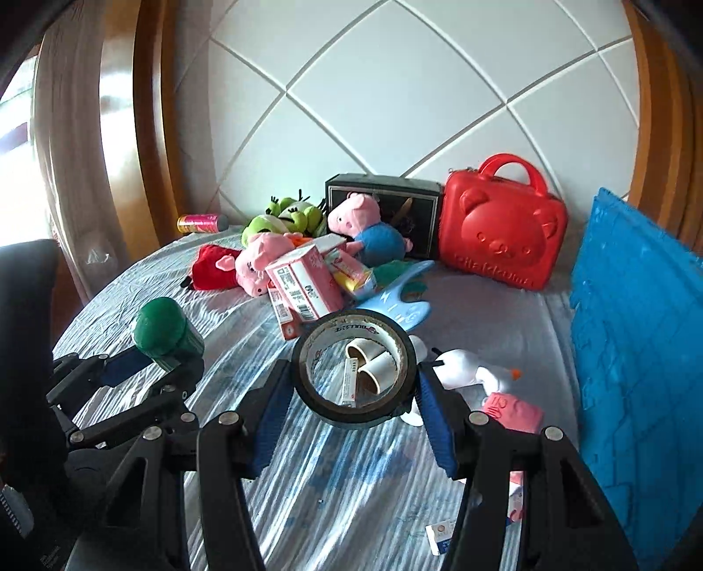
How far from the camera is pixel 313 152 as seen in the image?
0.689m

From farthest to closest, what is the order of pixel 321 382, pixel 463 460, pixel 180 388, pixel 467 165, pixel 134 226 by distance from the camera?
pixel 134 226 → pixel 467 165 → pixel 321 382 → pixel 180 388 → pixel 463 460

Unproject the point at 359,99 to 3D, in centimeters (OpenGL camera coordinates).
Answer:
(2.0, 51.9, -56.9)

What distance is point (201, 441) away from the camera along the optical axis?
0.061 metres

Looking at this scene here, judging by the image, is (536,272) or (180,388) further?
(536,272)

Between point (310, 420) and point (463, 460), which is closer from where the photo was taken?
point (463, 460)

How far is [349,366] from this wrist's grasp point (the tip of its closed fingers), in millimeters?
252

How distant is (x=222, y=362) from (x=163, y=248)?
61.7 centimetres

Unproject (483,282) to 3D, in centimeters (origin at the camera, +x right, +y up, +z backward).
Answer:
(31.2, 3.7, -58.6)

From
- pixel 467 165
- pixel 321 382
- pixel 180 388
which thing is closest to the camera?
pixel 180 388

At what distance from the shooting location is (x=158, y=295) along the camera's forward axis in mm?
543

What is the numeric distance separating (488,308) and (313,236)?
43.8 cm

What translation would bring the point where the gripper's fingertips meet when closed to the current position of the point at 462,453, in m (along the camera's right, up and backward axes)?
(0.030, -0.008, 0.066)

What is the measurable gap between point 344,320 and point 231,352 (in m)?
0.353

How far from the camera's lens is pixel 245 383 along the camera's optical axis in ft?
1.216

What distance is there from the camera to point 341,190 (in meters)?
0.612

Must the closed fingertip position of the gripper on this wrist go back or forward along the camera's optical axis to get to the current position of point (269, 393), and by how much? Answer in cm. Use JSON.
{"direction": "back", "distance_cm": 4.1}

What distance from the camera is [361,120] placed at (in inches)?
23.80

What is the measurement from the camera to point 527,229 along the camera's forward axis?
462mm

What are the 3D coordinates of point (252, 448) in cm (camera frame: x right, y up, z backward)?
(-2.8, -4.3, -6.5)

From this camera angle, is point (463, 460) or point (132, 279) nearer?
point (463, 460)

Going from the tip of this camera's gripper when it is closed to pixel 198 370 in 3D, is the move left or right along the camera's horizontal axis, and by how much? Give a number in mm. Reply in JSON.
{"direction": "left", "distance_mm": 102}

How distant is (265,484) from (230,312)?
0.339 m

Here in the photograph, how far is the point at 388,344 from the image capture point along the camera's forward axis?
4.96 inches

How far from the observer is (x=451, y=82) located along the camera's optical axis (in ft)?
1.579

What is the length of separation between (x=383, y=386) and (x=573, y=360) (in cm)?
38.6

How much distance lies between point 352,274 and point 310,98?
0.551 m
